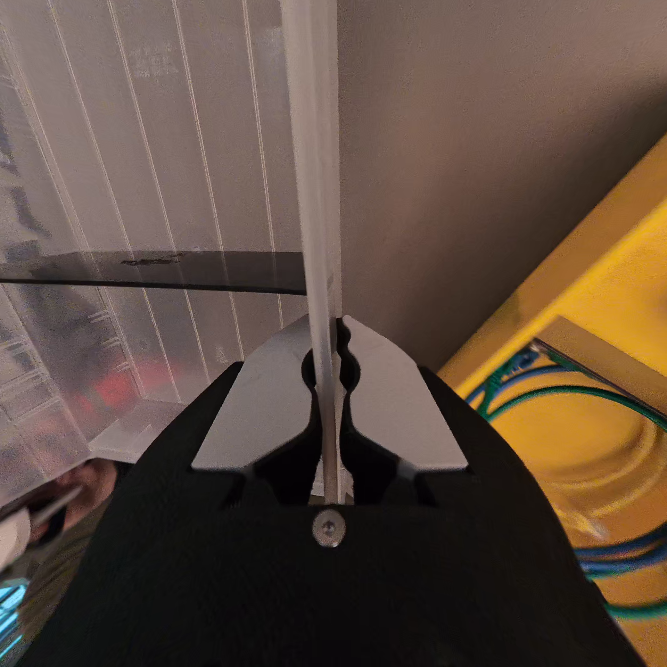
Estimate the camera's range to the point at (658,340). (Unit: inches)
7.3 in.
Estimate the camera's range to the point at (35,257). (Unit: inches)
6.9 in.
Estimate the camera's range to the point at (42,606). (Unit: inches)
15.5 in.
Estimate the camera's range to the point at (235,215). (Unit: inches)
6.7 in.
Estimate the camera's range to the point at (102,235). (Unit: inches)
7.3 in.
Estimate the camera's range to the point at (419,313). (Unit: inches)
9.7 in.
